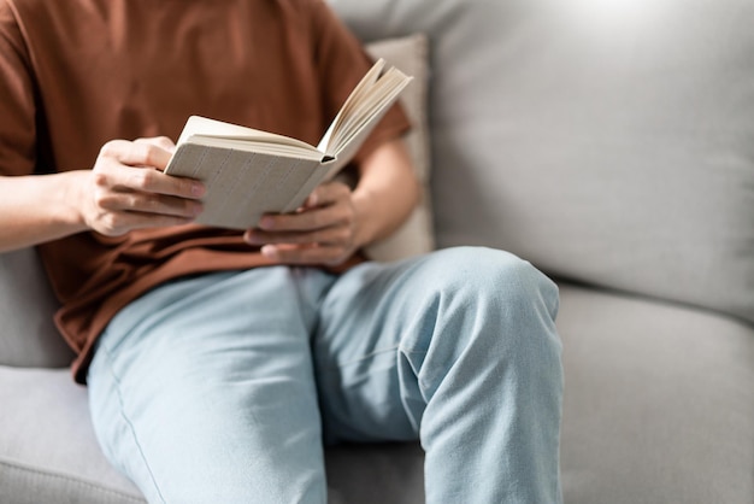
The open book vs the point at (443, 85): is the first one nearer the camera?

Yep.

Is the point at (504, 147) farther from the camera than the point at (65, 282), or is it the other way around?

The point at (504, 147).

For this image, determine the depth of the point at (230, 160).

1.09 metres.

